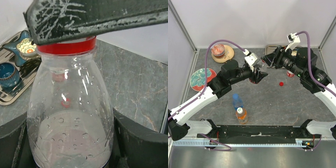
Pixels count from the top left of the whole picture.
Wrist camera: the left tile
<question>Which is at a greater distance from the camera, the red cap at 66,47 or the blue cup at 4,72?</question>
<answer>The blue cup.</answer>
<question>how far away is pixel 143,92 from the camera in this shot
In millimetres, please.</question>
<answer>Approximately 583 mm.</answer>
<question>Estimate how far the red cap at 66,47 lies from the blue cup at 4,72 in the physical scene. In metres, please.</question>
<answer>The distance is about 0.561 m.</answer>
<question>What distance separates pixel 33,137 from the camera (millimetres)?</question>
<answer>85 mm, roughly.</answer>
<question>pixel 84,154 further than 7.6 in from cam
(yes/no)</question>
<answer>no</answer>
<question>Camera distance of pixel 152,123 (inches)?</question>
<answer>The depth is 20.3 in.</answer>
